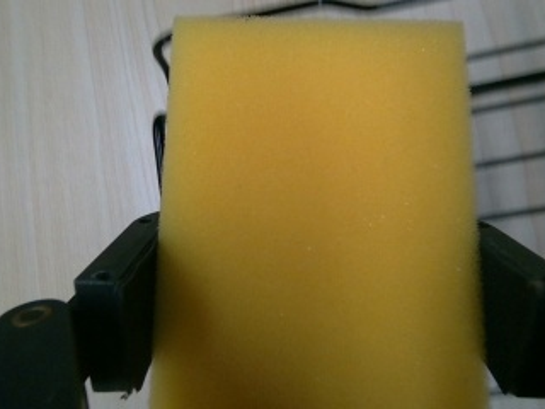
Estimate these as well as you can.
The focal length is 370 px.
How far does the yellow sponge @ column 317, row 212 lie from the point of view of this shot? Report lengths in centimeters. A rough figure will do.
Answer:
Approximately 7 cm.
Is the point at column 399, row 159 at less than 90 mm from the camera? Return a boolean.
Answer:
true
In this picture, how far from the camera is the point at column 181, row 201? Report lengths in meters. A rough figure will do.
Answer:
Its depth is about 0.07 m.
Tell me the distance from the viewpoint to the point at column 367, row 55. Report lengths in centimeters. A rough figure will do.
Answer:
7 cm or so.
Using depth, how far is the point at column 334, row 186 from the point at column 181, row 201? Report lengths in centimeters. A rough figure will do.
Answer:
roughly 3 cm
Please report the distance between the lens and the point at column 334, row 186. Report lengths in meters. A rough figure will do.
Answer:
About 0.07 m from the camera.
